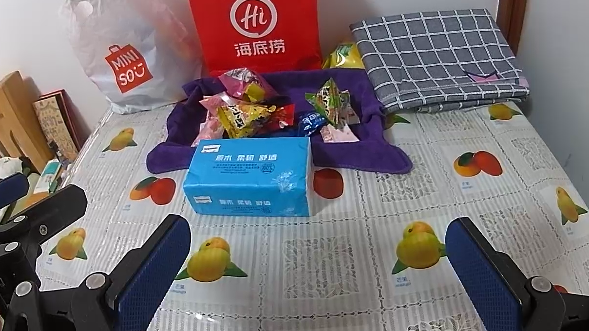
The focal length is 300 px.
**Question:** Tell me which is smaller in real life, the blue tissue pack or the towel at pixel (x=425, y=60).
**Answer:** the blue tissue pack

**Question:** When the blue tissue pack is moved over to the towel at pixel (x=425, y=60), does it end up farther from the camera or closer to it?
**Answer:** farther

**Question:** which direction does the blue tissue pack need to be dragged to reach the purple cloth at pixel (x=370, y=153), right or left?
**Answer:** right

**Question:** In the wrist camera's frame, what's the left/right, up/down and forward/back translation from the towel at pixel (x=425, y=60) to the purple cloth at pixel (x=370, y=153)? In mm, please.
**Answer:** left by 137 millimeters / down by 167 millimeters / back by 150 millimeters

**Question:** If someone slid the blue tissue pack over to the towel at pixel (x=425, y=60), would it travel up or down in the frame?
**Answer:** up

